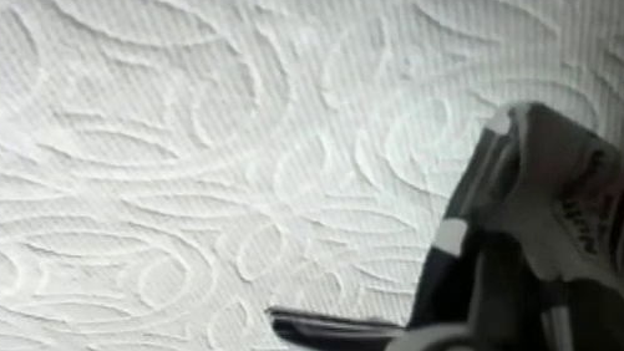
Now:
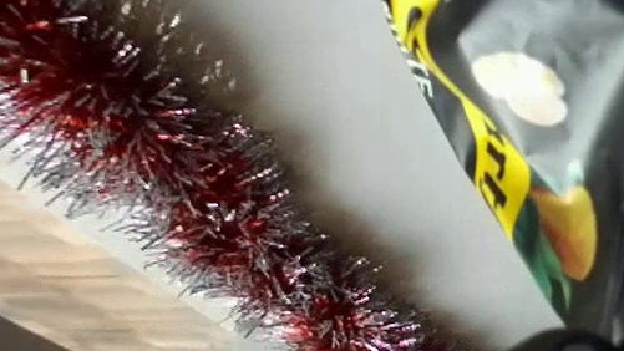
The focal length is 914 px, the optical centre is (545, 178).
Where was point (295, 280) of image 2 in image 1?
out of view
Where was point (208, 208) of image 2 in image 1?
out of view
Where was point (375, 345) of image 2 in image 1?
out of view
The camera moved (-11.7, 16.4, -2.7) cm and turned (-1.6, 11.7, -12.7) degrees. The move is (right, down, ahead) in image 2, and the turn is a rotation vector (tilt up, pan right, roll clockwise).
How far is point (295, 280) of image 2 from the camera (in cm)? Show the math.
In image 1: out of view, so can't triangulate
Estimated depth: about 51.2 cm
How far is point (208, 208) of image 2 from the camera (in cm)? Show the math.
In image 1: out of view, so can't triangulate
Estimated depth: about 43.6 cm
